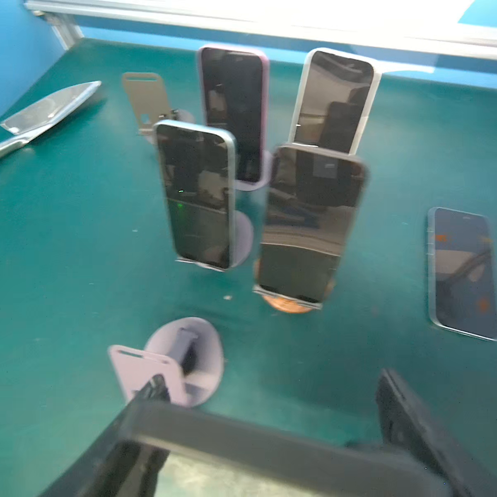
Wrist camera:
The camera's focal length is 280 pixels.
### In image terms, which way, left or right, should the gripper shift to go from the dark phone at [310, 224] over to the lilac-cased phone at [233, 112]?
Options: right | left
left

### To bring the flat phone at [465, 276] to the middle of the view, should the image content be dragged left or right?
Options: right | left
left

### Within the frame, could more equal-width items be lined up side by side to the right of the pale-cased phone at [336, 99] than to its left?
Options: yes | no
no

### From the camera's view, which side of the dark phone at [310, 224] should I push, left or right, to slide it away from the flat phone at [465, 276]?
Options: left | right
right

